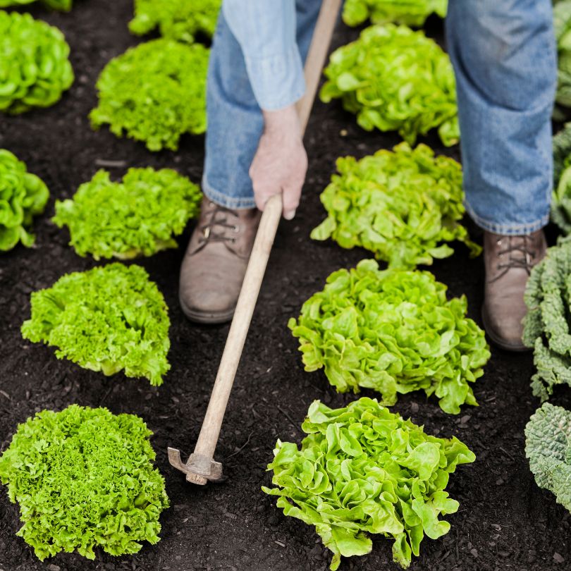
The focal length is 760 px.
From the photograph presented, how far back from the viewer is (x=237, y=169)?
322cm

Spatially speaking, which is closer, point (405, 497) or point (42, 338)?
point (405, 497)

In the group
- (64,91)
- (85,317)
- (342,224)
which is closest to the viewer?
(85,317)

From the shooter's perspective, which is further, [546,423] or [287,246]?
[287,246]

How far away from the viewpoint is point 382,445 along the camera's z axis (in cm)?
254

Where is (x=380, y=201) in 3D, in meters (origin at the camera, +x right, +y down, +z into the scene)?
(0.42, -0.37, 3.38)

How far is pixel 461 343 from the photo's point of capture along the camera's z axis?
2.94m

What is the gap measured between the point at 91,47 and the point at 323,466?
3.14 meters

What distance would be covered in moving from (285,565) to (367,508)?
421 millimetres

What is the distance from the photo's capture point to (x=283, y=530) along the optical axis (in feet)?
8.77

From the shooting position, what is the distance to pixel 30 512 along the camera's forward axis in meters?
2.51

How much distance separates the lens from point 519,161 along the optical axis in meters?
3.02

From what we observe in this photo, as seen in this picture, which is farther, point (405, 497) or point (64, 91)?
point (64, 91)

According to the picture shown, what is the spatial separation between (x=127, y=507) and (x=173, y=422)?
1.57ft

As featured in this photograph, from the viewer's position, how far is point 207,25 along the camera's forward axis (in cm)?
430

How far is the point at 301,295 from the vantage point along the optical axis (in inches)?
133

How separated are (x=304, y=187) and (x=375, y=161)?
426mm

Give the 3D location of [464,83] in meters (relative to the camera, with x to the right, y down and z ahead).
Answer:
(0.71, -0.80, 3.03)

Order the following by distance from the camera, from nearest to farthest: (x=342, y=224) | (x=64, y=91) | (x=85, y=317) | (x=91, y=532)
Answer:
(x=91, y=532) → (x=85, y=317) → (x=342, y=224) → (x=64, y=91)

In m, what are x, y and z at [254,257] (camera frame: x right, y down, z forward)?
(-0.11, -0.10, 2.70)

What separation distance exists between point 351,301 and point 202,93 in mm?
1539

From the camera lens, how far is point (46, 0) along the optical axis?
466 centimetres

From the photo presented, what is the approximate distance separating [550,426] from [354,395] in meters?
0.76
